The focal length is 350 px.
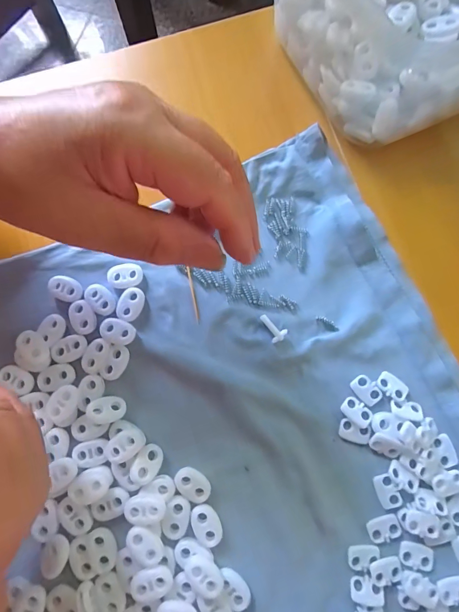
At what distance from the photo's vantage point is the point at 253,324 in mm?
223

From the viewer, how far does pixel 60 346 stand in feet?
0.715

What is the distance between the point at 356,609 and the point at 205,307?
0.188 meters

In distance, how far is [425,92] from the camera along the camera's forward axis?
8.68 inches

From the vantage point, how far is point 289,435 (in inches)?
8.18

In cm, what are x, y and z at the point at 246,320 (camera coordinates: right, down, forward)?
(1.1, 0.9, 22.4)

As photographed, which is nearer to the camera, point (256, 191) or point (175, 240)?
point (175, 240)

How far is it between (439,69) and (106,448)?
303 mm

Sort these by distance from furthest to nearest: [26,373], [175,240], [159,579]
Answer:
[26,373], [159,579], [175,240]

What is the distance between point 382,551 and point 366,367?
0.102 meters

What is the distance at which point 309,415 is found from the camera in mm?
212

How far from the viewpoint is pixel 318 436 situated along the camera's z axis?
0.688 ft

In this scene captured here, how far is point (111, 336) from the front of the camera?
21.6 cm

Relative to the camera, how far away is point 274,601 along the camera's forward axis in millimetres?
196

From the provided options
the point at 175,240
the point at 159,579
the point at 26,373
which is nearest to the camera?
the point at 175,240

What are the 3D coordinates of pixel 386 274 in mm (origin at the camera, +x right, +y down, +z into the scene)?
(101, -20, 227)

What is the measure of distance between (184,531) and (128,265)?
0.526 ft

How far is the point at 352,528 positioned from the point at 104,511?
14.1cm

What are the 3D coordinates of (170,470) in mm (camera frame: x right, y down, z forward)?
(-34, 95, 204)

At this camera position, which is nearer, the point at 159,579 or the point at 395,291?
the point at 159,579

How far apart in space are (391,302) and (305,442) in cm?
10.2

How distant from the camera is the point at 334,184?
0.237m
